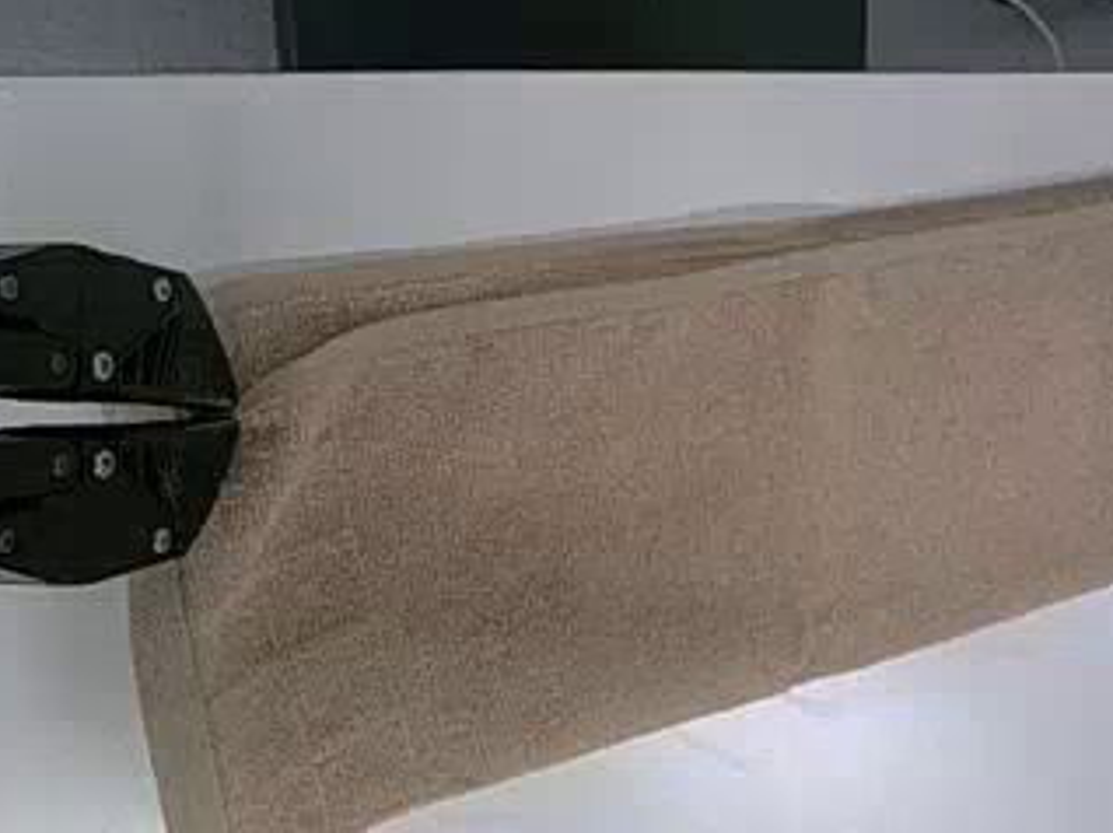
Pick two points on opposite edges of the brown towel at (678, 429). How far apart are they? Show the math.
Actual size: about 16.7 cm
Edges: (656, 235), (710, 708)
Apparent size = sqrt((710 - 656)^2 + (708 - 235)^2) = 476 px
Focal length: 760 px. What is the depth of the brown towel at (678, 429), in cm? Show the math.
Distance from the camera = focal length * actual size / apparent size = 760 * 16.7 / 476 = 26.7 cm
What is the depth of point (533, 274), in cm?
23.7
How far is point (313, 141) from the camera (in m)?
0.213
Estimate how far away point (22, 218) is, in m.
0.195
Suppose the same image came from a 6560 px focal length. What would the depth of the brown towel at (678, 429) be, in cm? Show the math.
Distance from the camera = focal length * actual size / apparent size = 6560 * 16.7 / 476 = 230.2 cm
